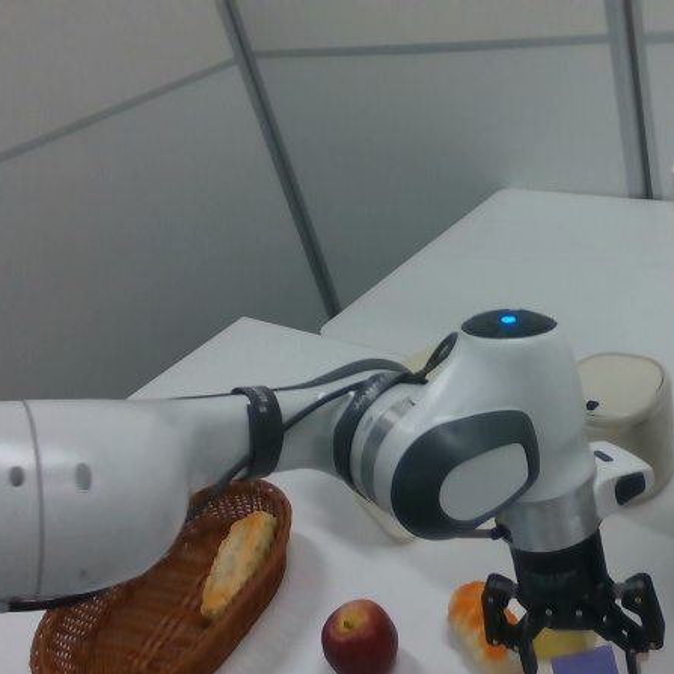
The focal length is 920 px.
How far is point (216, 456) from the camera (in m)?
0.626
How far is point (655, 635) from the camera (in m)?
0.747
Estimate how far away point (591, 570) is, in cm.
72.0
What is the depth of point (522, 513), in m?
0.682
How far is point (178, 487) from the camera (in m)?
0.520
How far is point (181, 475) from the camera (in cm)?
52.5
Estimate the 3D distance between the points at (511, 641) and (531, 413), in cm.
25.5
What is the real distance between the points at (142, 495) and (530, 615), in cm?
40.3
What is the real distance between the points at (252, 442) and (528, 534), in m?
0.215
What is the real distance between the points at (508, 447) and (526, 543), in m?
0.114
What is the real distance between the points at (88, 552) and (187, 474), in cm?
7.5
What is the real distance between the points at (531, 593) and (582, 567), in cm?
4.9
